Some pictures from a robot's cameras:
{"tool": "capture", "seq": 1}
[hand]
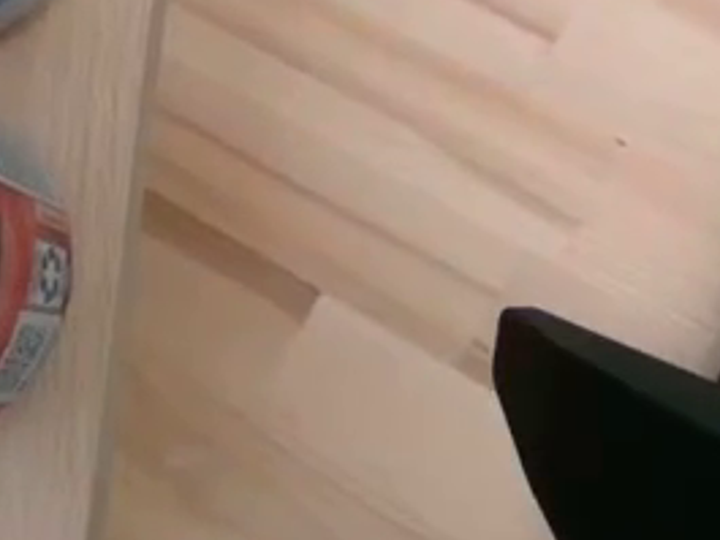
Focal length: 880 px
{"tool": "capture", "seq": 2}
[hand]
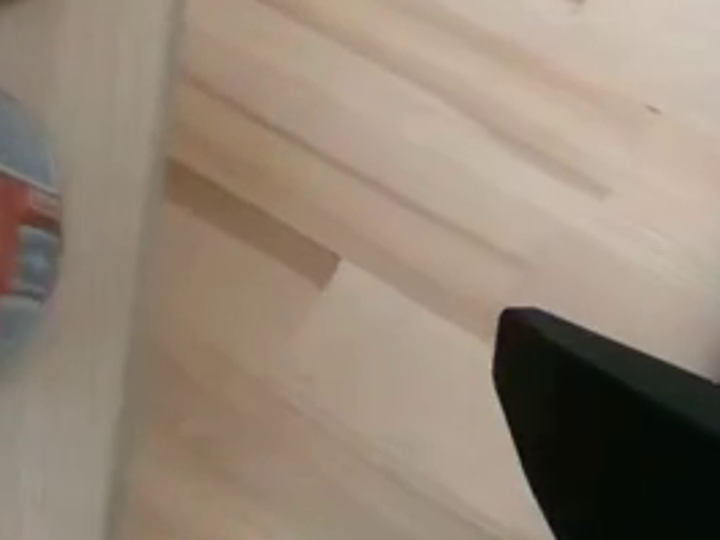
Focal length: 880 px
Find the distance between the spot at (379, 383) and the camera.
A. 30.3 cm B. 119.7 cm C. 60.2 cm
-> A. 30.3 cm
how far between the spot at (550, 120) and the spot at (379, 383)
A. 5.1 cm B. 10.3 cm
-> B. 10.3 cm
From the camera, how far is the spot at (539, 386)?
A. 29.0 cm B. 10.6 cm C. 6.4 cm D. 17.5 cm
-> B. 10.6 cm
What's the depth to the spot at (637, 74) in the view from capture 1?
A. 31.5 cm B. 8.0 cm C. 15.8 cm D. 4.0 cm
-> A. 31.5 cm
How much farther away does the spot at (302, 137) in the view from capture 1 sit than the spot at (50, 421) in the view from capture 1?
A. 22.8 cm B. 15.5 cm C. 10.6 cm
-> B. 15.5 cm
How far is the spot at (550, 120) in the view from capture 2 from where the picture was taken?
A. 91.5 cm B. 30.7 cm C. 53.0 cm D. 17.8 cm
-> B. 30.7 cm
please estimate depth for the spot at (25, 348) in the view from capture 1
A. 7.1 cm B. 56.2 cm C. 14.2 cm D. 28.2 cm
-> C. 14.2 cm
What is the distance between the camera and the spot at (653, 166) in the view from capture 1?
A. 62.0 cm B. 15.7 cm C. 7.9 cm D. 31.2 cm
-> D. 31.2 cm
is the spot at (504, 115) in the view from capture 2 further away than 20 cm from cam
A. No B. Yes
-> B. Yes
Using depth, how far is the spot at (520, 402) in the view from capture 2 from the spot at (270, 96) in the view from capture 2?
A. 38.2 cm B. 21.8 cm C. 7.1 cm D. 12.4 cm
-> B. 21.8 cm
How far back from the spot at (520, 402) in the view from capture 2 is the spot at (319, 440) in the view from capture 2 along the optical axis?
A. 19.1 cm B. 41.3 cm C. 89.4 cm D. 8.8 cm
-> A. 19.1 cm
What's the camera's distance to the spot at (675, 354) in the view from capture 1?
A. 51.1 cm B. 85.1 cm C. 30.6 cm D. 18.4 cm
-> C. 30.6 cm
